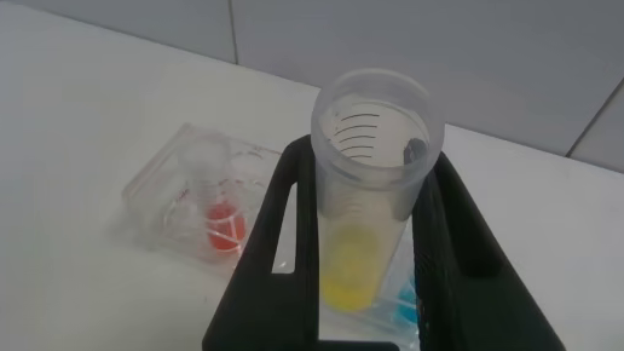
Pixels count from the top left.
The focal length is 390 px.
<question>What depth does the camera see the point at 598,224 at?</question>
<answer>0.352 meters</answer>
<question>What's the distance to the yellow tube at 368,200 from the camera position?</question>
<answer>0.103 meters</answer>
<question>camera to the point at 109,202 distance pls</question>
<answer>0.362 meters</answer>
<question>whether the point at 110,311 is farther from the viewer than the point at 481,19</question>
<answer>No</answer>
